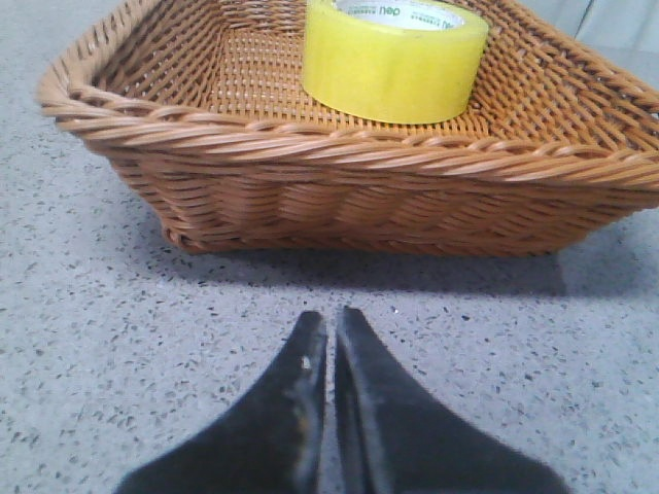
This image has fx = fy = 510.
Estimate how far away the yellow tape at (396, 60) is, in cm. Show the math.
Real size ~ 10.4 cm
Opposite edges: (303, 62), (479, 62)
Size in the image = 479 - 303 = 176 px
Depth = focal length * real size / size in the image = 510 * 10.4 / 176 = 30.1 cm
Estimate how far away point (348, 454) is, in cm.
9.2
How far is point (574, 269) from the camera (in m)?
0.220
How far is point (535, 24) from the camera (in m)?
0.314
